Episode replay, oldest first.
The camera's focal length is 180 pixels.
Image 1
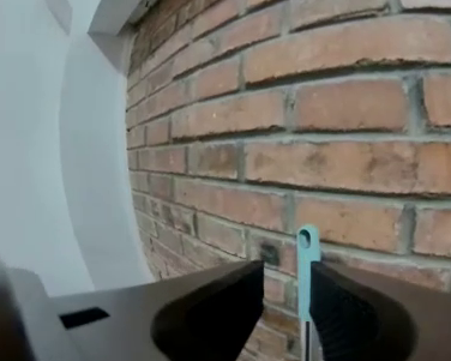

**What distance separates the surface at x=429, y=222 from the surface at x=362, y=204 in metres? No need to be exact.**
0.06 metres

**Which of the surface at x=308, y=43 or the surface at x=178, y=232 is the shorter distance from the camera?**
the surface at x=308, y=43

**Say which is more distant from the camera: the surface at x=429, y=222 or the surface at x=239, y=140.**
the surface at x=239, y=140

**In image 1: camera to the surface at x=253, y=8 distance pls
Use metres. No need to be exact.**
0.18 metres

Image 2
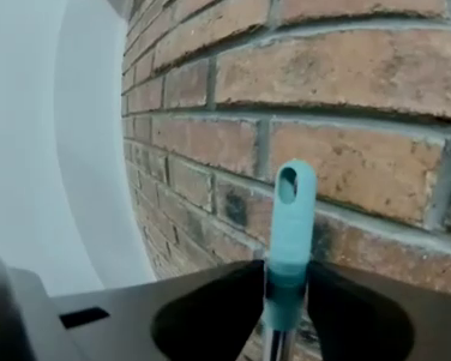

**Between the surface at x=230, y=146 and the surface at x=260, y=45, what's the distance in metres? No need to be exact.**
0.09 metres

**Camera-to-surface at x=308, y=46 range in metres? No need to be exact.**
0.09 metres

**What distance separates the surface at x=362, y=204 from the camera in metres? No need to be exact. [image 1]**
0.13 metres

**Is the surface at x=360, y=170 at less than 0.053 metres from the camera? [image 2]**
no

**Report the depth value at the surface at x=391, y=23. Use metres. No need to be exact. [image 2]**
0.05 metres

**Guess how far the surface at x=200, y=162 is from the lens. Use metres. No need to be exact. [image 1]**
0.29 metres

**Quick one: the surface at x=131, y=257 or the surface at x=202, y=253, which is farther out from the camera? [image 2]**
the surface at x=131, y=257

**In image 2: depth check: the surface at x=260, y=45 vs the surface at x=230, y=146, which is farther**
the surface at x=230, y=146

